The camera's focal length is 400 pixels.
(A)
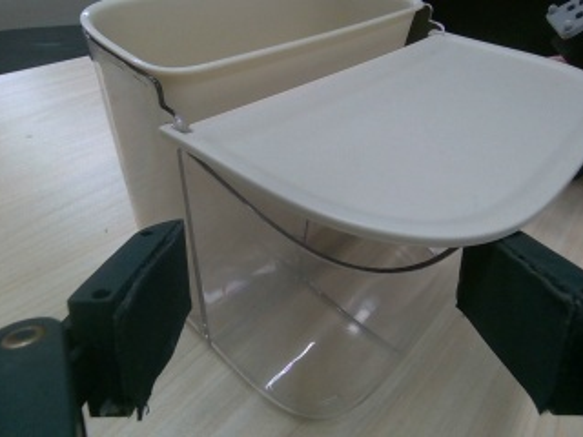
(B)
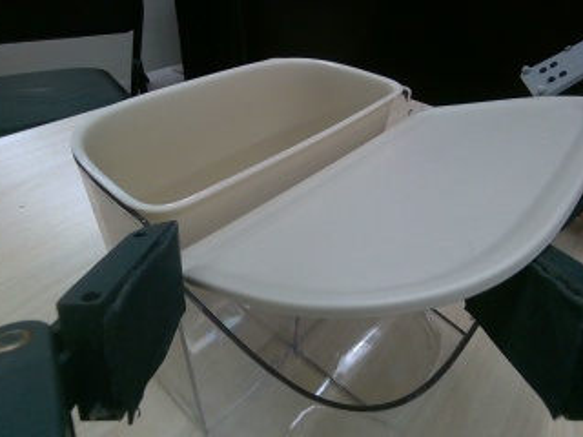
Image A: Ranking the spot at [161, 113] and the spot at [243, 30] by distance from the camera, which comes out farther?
the spot at [243, 30]

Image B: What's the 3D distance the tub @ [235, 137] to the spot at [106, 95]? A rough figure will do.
roughly 1.06 metres

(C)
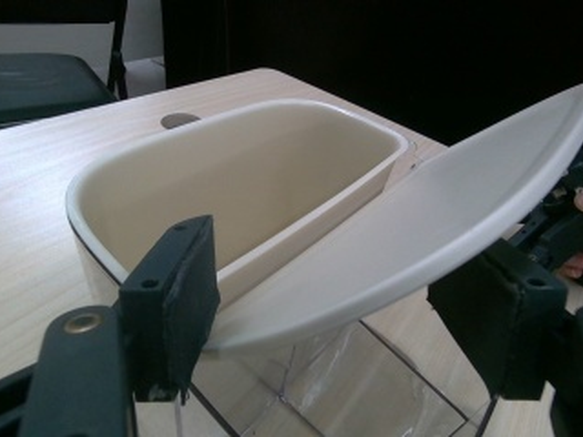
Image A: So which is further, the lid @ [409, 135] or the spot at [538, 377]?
the lid @ [409, 135]

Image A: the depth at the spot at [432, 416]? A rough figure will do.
roughly 0.18 metres

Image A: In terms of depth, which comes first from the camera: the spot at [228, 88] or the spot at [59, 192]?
the spot at [228, 88]

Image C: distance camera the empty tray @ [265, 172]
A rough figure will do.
roughly 0.22 metres

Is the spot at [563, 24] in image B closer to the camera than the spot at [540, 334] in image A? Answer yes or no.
no

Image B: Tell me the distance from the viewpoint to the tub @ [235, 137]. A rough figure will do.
roughly 0.22 metres

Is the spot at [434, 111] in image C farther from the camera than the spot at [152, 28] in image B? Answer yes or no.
no

